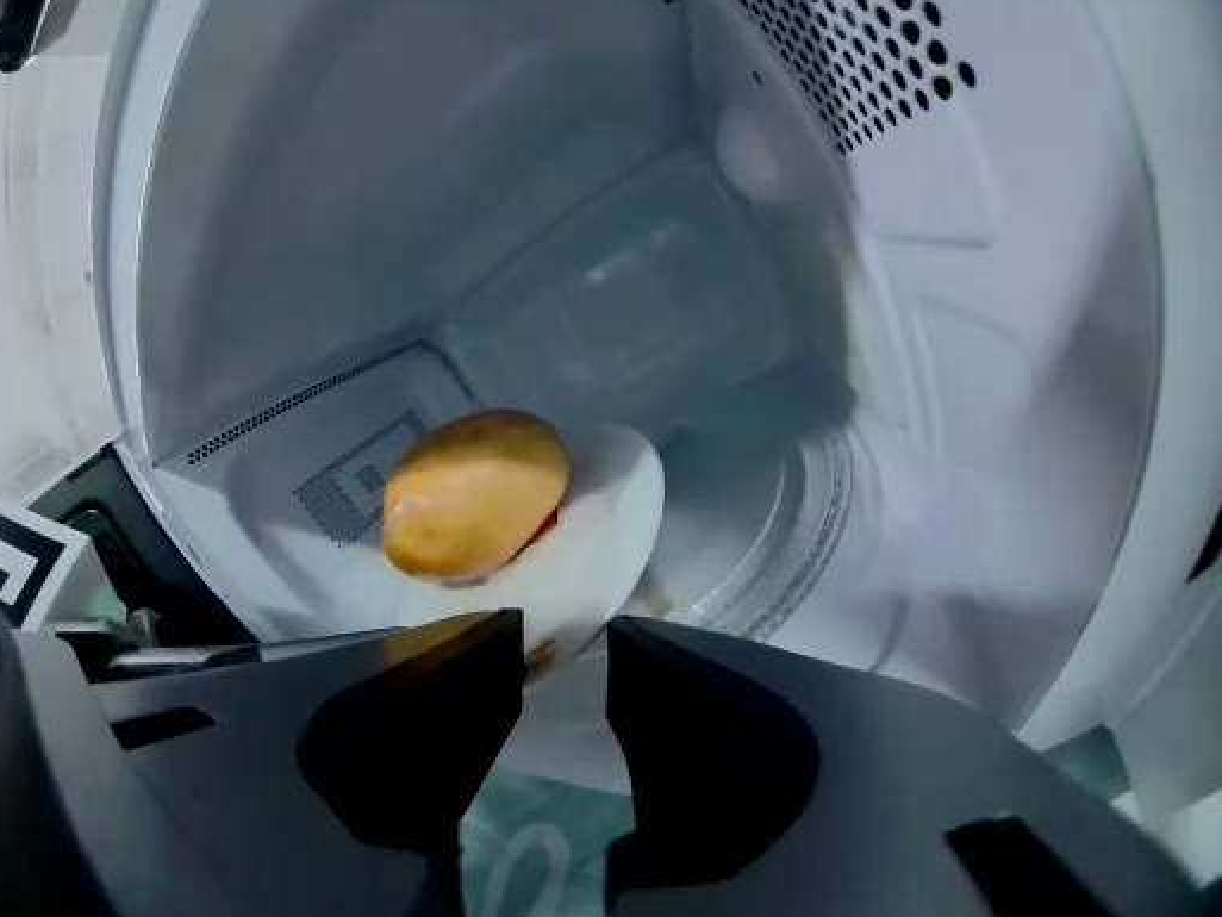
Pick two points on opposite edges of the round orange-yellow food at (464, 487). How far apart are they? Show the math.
Physical size ~ 6.2 cm
Opposite edges: (419, 442), (522, 545)
Size in pixels = sqrt((522 - 419)**2 + (545 - 442)**2) = 146 px
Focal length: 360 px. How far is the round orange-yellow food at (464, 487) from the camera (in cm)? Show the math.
Depth = focal length * physical size / size in pixels = 360 * 6.2 / 146 = 15.3 cm
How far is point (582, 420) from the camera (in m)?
0.336
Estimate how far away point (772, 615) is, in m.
0.100
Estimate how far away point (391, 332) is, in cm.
27.1
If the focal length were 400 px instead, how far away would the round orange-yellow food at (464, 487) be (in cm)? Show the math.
Depth = focal length * physical size / size in pixels = 400 * 6.2 / 146 = 17.0 cm
